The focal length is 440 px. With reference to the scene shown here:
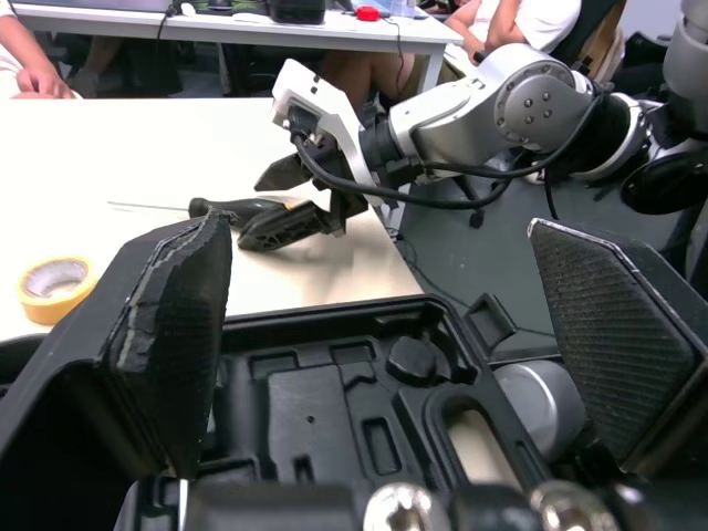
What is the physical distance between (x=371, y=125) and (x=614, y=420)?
28.6 cm

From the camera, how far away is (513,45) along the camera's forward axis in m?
0.299

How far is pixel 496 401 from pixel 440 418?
0.036m

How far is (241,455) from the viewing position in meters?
0.213

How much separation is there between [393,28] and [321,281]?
2.912ft

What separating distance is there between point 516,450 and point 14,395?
9.00 inches

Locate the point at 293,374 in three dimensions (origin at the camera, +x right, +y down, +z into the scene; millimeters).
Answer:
(-36, 66, 255)

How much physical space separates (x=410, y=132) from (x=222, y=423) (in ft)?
0.734

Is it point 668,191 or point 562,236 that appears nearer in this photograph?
point 562,236

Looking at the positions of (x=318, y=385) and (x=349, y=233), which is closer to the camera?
(x=318, y=385)

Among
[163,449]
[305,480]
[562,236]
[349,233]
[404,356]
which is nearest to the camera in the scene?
[163,449]

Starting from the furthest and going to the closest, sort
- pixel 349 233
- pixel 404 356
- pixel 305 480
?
pixel 349 233
pixel 404 356
pixel 305 480

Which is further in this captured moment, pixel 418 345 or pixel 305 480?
pixel 418 345

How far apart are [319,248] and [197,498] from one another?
0.333 m

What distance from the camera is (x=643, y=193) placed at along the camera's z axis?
1.018 ft

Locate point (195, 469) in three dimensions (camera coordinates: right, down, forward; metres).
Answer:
(-0.028, 0.036, 0.074)

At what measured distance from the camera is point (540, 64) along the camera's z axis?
27.6 cm

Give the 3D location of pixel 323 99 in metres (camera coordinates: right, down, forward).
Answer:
(-0.022, -0.118, 0.312)

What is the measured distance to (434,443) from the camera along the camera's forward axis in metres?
0.227

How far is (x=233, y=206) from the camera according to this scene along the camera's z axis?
0.362 metres

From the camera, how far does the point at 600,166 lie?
31.0 centimetres

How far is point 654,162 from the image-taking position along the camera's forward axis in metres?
0.299

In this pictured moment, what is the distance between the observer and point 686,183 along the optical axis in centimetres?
29.6
